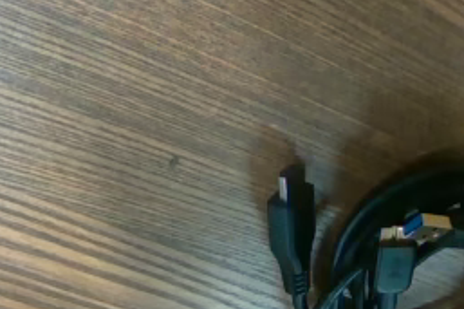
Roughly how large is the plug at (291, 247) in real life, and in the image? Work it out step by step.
Physical size ≈ 4.9 cm
Edges: (291, 167), (291, 293)
Size in pixels = 293 − 167 = 126 px
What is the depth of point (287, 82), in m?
0.201
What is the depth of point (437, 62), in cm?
20.8
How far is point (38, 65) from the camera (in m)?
0.183
